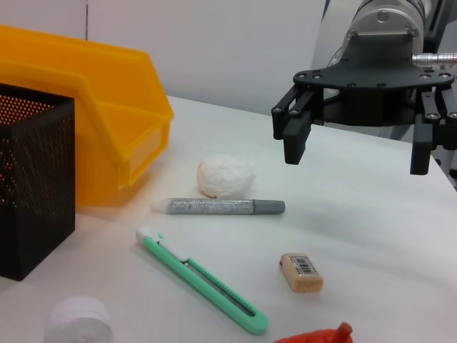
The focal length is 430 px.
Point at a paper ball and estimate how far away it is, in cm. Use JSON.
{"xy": [225, 176], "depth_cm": 44.9}
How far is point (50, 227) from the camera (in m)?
0.316
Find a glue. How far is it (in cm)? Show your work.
Pixel: (222, 206)
Edge pixels: (153, 206), (285, 206)
Size in pixels = 285 - 153 = 132 px
Actual size ≈ 12.8 cm
Depth = focal length × actual size / size in pixels = 430 × 12.8 / 132 = 41.7 cm
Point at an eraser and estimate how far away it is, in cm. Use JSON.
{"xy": [301, 271], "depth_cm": 32.9}
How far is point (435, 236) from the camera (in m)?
0.438
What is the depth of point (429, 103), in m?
0.252
